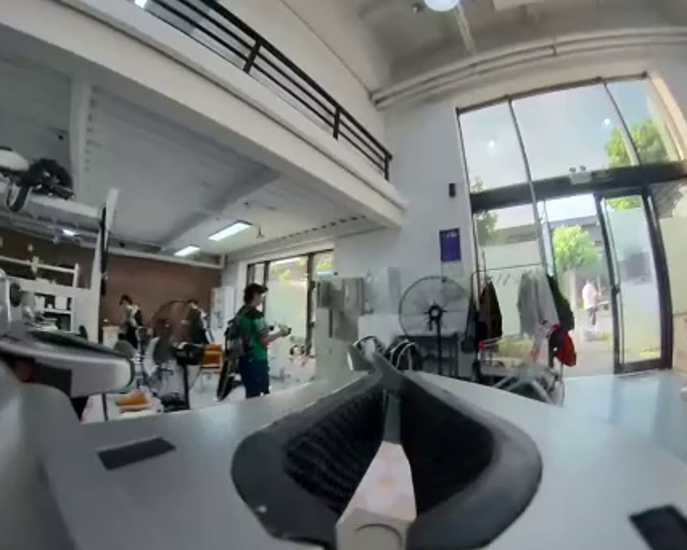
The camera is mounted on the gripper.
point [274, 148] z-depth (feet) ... 6.6
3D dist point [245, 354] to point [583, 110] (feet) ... 19.7
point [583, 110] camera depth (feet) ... 7.2
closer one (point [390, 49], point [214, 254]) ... point [390, 49]
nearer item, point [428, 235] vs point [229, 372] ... point [229, 372]
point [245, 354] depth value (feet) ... 8.8
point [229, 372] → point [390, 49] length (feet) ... 19.9
